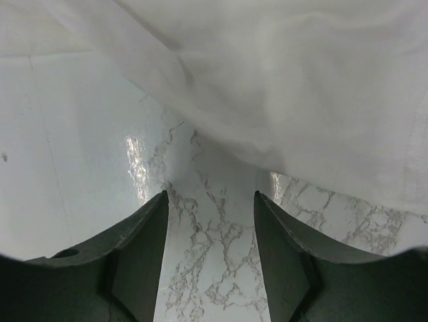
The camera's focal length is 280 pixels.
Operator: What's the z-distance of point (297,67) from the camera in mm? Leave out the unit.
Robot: 143
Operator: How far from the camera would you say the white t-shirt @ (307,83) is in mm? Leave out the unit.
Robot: 144
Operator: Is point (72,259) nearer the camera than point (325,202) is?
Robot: Yep
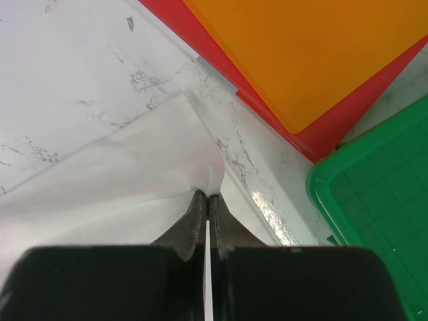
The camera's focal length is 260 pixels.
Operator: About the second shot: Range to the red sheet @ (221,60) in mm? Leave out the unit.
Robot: 207
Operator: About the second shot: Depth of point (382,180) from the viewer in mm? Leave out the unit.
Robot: 217
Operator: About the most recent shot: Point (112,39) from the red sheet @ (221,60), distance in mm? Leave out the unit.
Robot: 101
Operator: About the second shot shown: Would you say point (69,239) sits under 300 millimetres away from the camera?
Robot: Yep
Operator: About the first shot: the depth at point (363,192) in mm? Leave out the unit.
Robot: 152
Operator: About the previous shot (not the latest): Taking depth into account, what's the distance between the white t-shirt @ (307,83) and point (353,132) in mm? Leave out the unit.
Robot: 36
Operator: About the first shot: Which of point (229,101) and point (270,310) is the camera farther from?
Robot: point (229,101)
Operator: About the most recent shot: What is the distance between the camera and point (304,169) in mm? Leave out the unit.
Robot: 221
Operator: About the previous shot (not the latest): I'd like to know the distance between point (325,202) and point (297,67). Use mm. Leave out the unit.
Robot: 75
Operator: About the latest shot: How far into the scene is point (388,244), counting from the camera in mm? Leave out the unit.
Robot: 216
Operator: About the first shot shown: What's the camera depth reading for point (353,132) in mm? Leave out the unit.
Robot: 147
